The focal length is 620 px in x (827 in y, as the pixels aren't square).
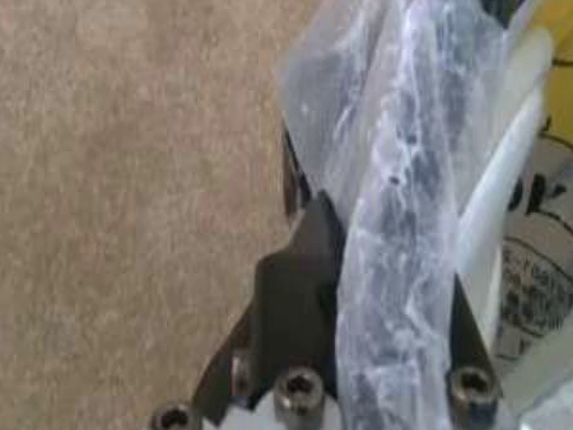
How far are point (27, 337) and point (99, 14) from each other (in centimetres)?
20.8

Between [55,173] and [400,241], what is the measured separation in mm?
360

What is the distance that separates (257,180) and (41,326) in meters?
0.171

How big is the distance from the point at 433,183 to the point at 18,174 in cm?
36.8

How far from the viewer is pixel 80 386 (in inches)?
14.60

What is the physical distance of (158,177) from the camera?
1.457 ft

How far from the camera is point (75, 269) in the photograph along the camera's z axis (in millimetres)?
400

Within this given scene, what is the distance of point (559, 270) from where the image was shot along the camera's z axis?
0.756 feet

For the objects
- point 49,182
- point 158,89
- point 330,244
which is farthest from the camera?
point 158,89

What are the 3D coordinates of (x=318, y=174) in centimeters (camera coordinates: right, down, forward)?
(0.8, -0.8, 16.0)

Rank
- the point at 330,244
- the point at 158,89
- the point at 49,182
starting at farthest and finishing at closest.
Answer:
the point at 158,89 → the point at 49,182 → the point at 330,244

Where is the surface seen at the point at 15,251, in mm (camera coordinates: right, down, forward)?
(-171, 18, 394)

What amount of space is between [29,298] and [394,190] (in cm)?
32.8

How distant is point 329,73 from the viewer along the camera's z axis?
0.165 m

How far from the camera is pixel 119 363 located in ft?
1.253

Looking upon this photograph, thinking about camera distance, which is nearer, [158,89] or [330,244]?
[330,244]

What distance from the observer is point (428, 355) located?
10.6 cm

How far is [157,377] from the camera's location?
38.6cm

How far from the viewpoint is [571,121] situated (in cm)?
20.1

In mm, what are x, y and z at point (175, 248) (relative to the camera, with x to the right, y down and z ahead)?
(-76, 18, 425)

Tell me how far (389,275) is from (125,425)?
0.294 metres
